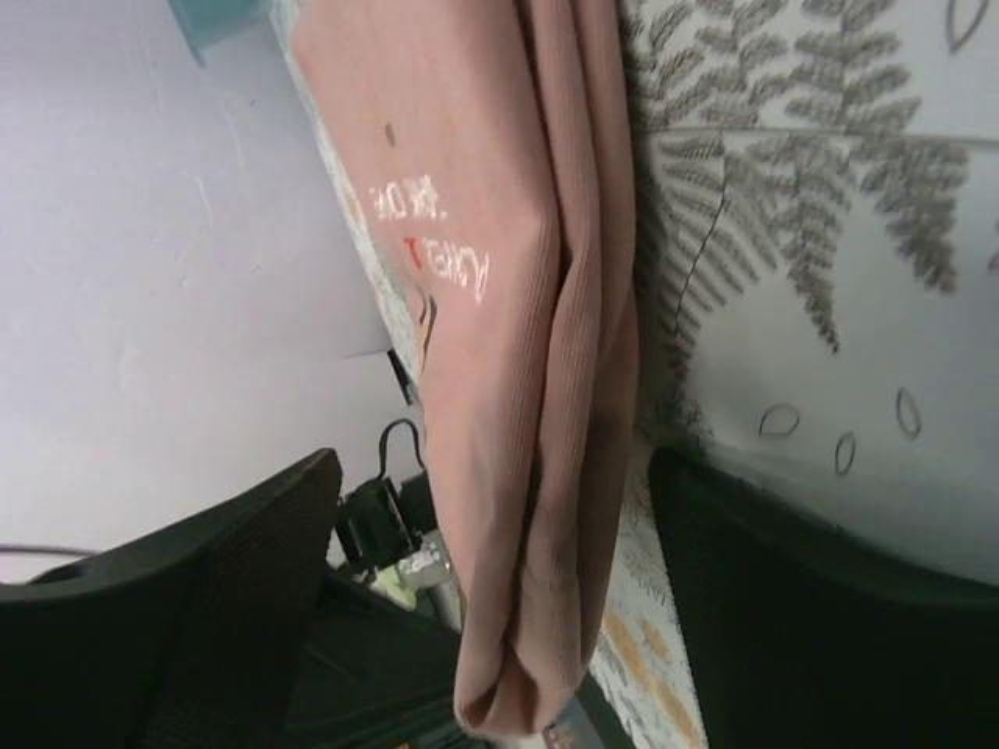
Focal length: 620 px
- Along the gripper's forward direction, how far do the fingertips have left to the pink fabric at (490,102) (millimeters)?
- 18 mm
